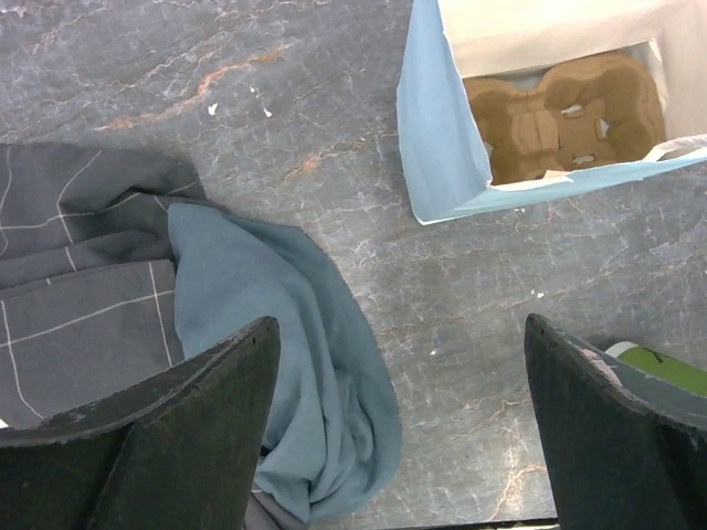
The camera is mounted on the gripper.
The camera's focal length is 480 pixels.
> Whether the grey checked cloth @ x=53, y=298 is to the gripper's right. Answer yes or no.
no
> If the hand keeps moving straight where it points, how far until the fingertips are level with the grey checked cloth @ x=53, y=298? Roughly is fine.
11 centimeters
